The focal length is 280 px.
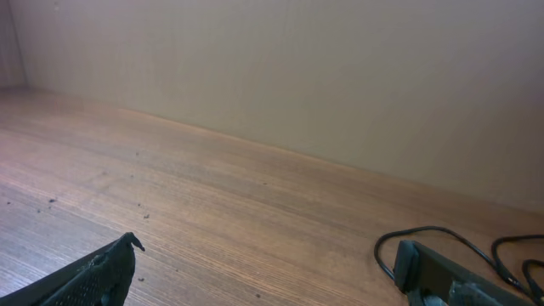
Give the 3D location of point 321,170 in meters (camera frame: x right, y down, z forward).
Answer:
(0.111, 0.038, 0.583)

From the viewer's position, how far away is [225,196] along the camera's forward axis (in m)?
0.46

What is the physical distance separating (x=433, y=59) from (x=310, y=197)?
34.0 centimetres

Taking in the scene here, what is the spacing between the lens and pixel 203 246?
348 millimetres

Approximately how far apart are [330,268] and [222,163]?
29.8 centimetres

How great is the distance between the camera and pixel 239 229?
0.39m

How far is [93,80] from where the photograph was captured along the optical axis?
2.590 ft

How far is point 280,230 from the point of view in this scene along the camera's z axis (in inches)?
15.56

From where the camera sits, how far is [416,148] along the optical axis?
567mm

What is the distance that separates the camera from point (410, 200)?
0.52 meters

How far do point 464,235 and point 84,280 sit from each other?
1.732 feet

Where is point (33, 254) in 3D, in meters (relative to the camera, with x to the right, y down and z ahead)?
(-0.264, 0.114, 0.306)

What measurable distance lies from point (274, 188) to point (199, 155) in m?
0.18

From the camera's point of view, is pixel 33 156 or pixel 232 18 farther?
pixel 232 18

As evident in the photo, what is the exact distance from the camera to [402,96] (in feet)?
1.78

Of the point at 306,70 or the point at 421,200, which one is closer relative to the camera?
the point at 421,200

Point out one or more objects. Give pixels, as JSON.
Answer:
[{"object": "cables", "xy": [441, 229]}]

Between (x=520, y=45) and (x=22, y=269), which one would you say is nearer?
(x=22, y=269)
